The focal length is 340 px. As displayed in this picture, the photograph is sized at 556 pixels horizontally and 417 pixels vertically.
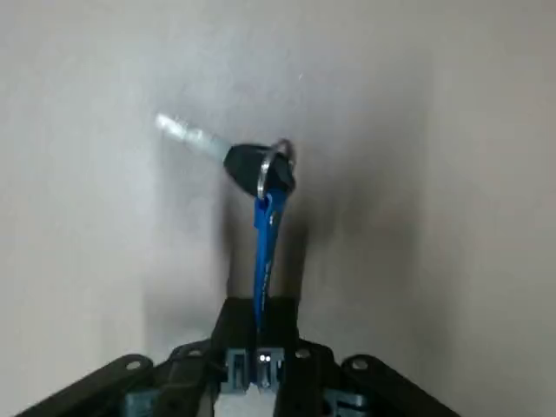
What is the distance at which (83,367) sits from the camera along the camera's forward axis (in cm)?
17.5

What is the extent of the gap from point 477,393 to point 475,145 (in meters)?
0.139

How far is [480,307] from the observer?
0.597 feet

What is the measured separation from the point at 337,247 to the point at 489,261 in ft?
0.273

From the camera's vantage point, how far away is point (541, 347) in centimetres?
18.8

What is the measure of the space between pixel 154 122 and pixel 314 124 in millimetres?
76

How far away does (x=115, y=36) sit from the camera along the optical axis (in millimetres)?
151

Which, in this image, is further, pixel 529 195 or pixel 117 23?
pixel 529 195

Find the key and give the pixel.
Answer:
(267, 253)

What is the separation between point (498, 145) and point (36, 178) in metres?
0.228

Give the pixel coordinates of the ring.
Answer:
(272, 165)

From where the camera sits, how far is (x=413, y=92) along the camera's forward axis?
162 mm

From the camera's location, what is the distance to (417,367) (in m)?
0.185

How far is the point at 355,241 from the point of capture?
17.2cm

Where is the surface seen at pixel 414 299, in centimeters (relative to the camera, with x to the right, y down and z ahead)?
(7.1, 4.7, 17.8)

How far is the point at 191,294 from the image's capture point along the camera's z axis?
0.563ft

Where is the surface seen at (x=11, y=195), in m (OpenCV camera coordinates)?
(-0.129, -0.008, 0.159)

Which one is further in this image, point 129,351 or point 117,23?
point 129,351
